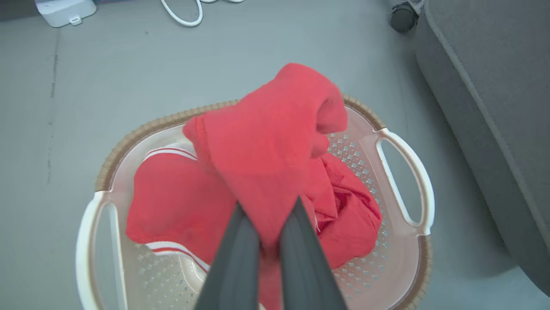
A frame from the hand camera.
**How far apart are the point at (90, 261) and the point at (113, 41) in real space, point to point in centimeters? Reply in plain English.**
Approximately 42.9 cm.

**is the point at (113, 41) nearer to camera compared to the point at (350, 218)
Answer yes or no.**
no

**Which has more distance from the camera: the point at (499, 76) or the point at (226, 76)? Reply in plain English.**
It's the point at (226, 76).

**How far away does the point at (90, 261) sit from the point where this was shot in centimeters? Reply in plain English.**
Approximately 15.0 cm.

**What's the camera's distance to the point at (53, 31) in centimeters? Reply in plain English.**
Around 38.7 cm.

**How long would a straight line from the point at (499, 76) to the point at (350, 218) be in centimeters? Reply in plain English.**
~28.4 cm

